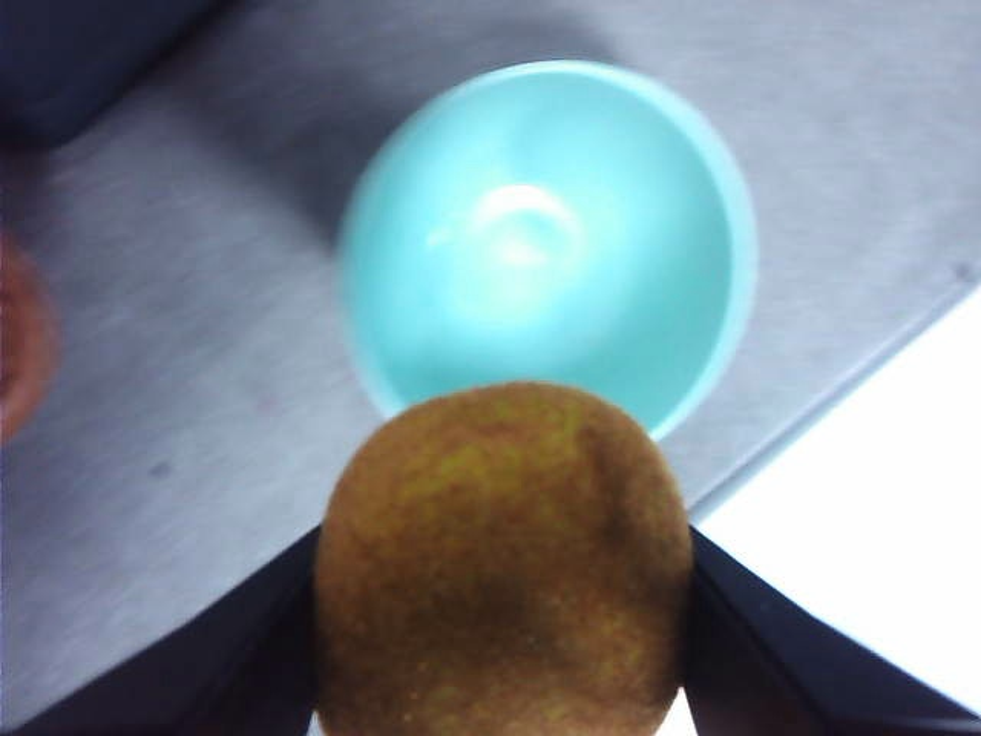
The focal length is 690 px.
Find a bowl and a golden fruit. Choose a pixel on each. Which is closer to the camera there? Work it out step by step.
Bowl: pixel (544, 247), depth ≈ 25.6 cm
Golden fruit: pixel (505, 565), depth ≈ 8.2 cm
Compare the depths: 8.2 < 25.6
Closer to the camera: golden fruit
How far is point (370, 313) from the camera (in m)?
0.21
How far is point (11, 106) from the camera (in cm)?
21.7
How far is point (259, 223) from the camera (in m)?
0.24
